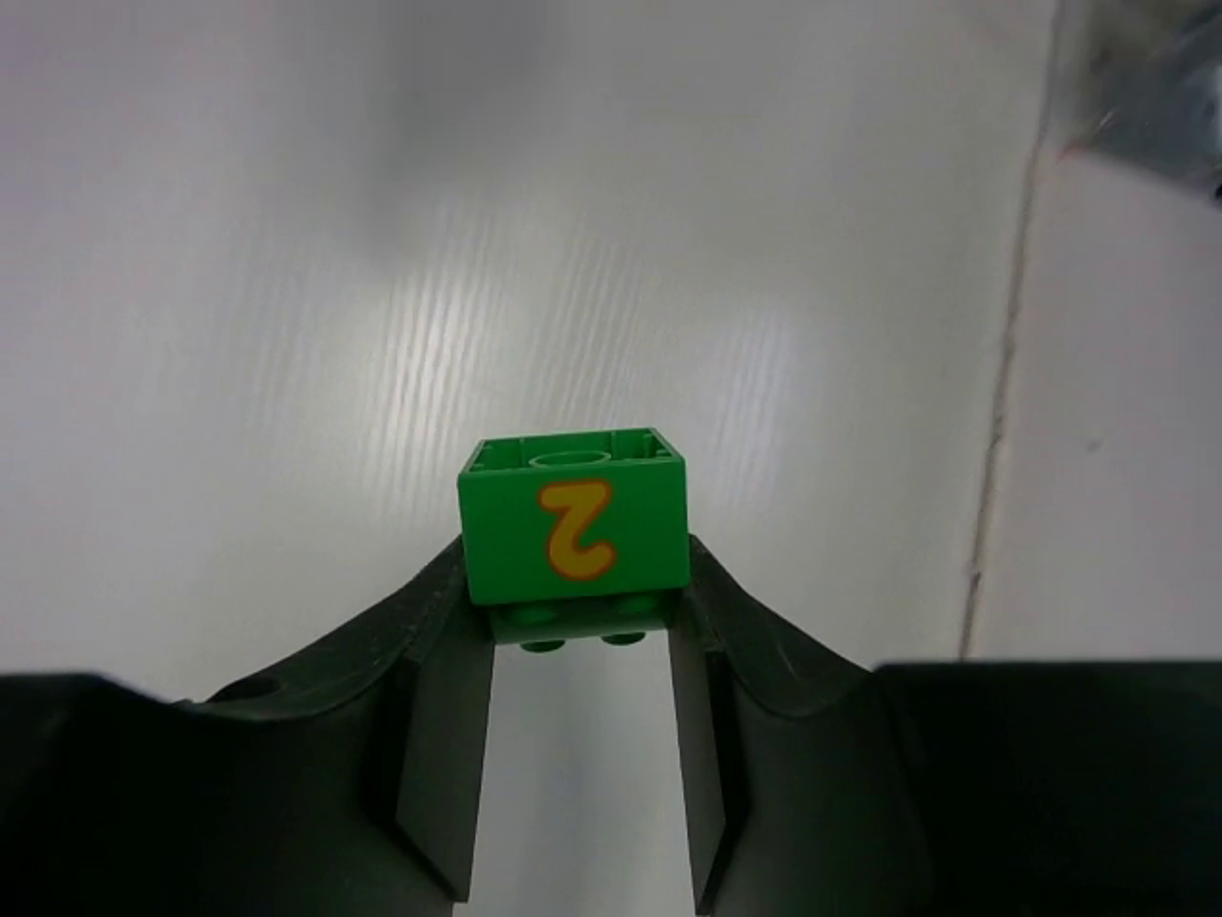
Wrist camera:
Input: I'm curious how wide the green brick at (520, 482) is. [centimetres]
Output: 3.1 cm
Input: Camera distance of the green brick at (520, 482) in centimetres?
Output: 10.3 cm
